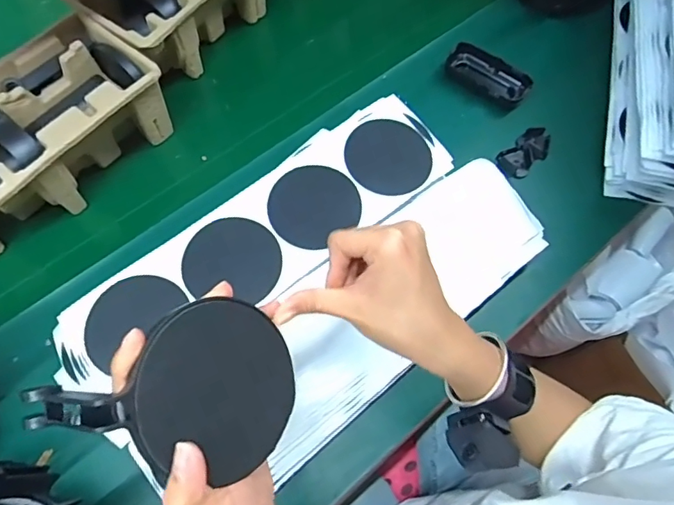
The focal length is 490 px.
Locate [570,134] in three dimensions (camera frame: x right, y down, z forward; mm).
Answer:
(289, -148, 596)

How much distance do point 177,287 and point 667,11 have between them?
23.86 inches

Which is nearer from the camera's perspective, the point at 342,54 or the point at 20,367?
the point at 20,367

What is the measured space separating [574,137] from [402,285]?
41.9 cm

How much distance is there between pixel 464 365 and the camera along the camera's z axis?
13.13 inches

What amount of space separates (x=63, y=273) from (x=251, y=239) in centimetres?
27.3

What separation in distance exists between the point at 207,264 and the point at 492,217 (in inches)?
11.90

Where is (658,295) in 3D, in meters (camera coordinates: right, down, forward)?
(0.522, 0.068, 0.791)

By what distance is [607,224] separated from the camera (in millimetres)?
594

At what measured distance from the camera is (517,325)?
1.728 feet

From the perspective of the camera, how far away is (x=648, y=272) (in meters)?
0.882

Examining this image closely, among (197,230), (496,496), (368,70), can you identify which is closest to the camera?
(496,496)

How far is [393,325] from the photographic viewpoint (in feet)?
1.041

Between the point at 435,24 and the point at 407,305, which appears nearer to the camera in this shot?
the point at 407,305

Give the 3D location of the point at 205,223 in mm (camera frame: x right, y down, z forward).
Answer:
(-132, -30, 492)

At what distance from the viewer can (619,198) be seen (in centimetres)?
58.9

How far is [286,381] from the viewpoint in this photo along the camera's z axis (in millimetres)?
301

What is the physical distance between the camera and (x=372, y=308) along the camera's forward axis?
312 mm

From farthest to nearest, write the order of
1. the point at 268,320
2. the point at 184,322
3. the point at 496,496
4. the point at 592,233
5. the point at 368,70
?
the point at 368,70 > the point at 592,233 > the point at 496,496 > the point at 268,320 > the point at 184,322

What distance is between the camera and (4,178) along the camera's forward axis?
0.463 m

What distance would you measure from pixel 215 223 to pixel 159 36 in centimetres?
23.8

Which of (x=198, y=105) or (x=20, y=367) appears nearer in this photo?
(x=20, y=367)

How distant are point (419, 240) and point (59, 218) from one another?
1.538ft
